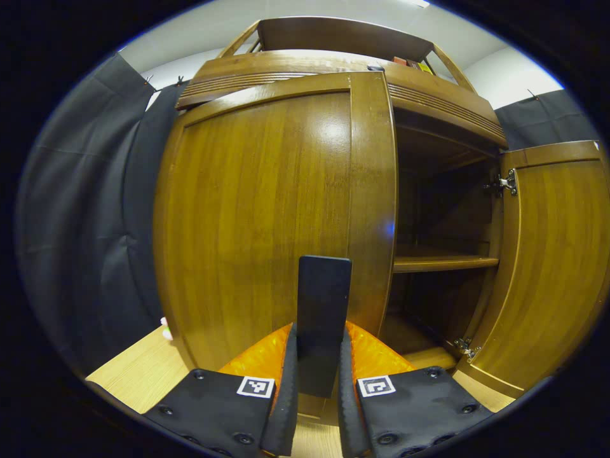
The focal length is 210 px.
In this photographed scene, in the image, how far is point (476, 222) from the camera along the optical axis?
11.88 inches

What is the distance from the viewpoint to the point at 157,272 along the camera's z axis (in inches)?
8.21

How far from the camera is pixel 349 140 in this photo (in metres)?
0.145

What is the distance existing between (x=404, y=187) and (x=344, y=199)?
0.523 meters

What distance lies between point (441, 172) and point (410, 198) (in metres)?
0.164

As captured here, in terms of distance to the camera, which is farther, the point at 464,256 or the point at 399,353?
the point at 399,353

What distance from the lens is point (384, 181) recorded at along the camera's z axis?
13.6 cm

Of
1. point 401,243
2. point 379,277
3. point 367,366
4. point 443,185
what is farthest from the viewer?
point 401,243

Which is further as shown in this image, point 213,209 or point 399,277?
point 399,277

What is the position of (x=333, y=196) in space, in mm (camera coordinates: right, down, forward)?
(21, -27, 149)

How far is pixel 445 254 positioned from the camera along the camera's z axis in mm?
322

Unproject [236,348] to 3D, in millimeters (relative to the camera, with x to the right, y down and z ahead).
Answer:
(-80, 151, 183)

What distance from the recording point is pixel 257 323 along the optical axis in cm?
16.9

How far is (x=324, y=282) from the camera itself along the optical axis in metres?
0.109

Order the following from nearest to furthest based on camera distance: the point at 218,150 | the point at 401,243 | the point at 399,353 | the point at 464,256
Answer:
the point at 218,150 < the point at 464,256 < the point at 399,353 < the point at 401,243

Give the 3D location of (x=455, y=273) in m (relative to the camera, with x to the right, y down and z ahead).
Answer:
(0.346, 0.115, 0.364)

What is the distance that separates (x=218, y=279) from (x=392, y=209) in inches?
6.65

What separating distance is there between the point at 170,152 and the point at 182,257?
14.8 cm

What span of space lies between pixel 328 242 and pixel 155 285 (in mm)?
991

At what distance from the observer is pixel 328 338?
4.20 inches

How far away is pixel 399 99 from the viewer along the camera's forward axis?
209 millimetres

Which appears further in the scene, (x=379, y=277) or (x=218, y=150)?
(x=218, y=150)

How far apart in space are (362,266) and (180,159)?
23.2cm
